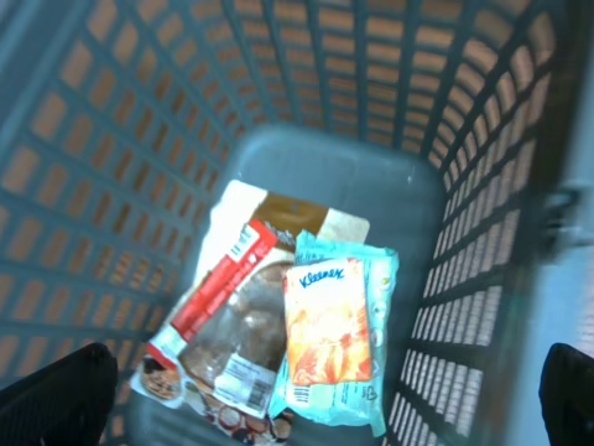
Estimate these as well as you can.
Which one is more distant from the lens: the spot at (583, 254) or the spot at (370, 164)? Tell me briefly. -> The spot at (370, 164), it's more distant.
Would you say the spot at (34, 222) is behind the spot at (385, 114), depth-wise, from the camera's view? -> No.
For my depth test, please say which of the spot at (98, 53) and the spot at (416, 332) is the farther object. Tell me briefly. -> Probably the spot at (416, 332).
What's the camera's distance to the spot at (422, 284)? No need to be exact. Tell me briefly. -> It's roughly 36 cm from the lens.
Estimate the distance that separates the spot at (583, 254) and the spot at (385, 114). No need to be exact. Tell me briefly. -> Looks like 26 cm.
